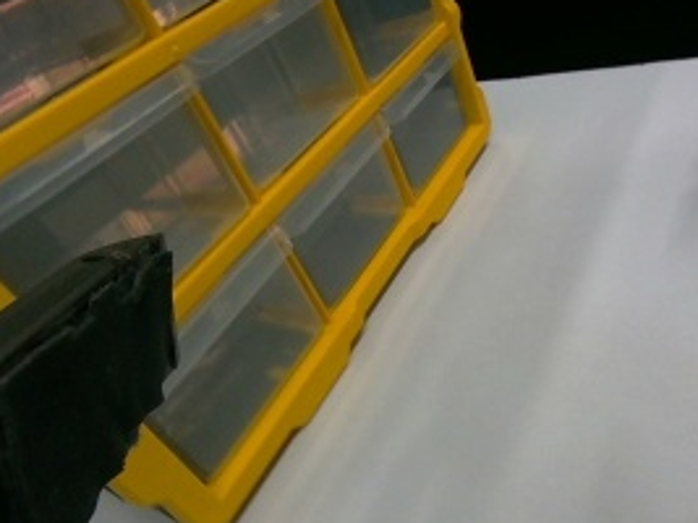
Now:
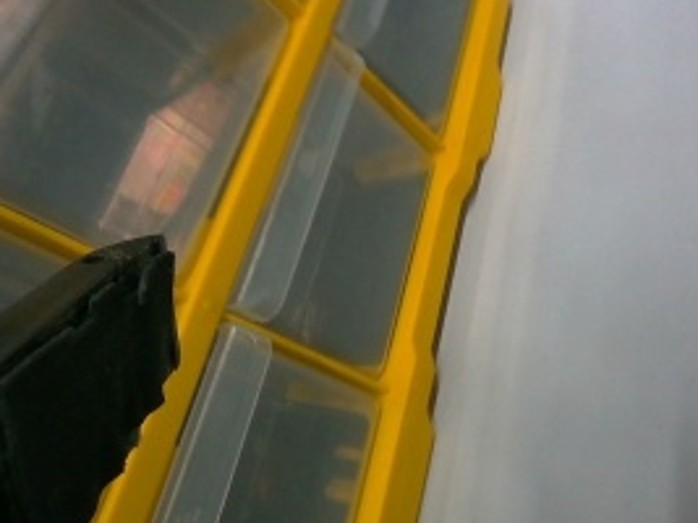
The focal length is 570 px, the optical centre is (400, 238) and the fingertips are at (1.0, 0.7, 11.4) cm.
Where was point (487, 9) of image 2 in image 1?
[470, 140]
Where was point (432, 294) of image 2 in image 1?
[377, 283]
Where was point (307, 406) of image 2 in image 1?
[272, 324]
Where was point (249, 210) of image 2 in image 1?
[305, 178]
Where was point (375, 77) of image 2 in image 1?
[392, 145]
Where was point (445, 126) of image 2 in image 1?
[420, 194]
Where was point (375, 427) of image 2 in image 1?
[314, 341]
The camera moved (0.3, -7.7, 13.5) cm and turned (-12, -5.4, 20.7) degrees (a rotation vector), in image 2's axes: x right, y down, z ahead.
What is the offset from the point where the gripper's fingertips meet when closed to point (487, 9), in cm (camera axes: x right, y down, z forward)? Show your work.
Match in image 1: (470, 140)
Lens distortion: small
Without the rotation = (470, 140) rotated by (12, 5.4, -20.7) degrees = (466, -20)
Shift in y = -20 − 9 = -29 px
Pixels from centre = -20 − 238 = -258 px
Depth = (focal length × move down − pixels from centre × move ahead) ÷ shift = (570 × (-7.7) − (-258) × 13.5) ÷ (-29) = (-4389 − (-3483)) ÷ (-29) = -906 ÷ (-29) = 31.2 cm
Right of the camera = (x − centre x) × depth ÷ focal length = (487 − 400) × 31.2 ÷ 570 = 4.8 cm
Down from the camera = (y − centre y) × depth ÷ focal length = (9 − 238) × 31.2 ÷ 570 = -12.5 cm
Offset = (right, down, depth) − fingertips = (4.8, -12.5, 31.2) − (1.0, 0.7, 11.4) = (3.8, -13.2, 19.8) cm
Between the fingers? no
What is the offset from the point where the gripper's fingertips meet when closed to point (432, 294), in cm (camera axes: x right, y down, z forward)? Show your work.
Match in image 1: (377, 283)
Lens distortion: small
Without the rotation = (377, 283) rotated by (12, 5.4, -20.7) degrees = (426, 161)
Shift in y = 161 − 294 = -133 px
Pixels from centre = 161 − 238 = -77 px
Depth = (focal length × move down − pixels from centre × move ahead) ÷ shift = (570 × (-7.7) − (-77) × 13.5) ÷ (-133) = (-4389 − (-1039.5)) ÷ (-133) = -3349.5 ÷ (-133) = 25.2 cm
Right of the camera = (x − centre x) × depth ÷ focal length = (432 − 400) × 25.2 ÷ 570 = 1.4 cm
Down from the camera = (y − centre y) × depth ÷ focal length = (294 − 238) × 25.2 ÷ 570 = 2.5 cm
Offset = (right, down, depth) − fingertips = (1.4, 2.5, 25.2) − (1.0, 0.7, 11.4) = (0.4, 1.8, 13.8) cm
Between the fingers? no
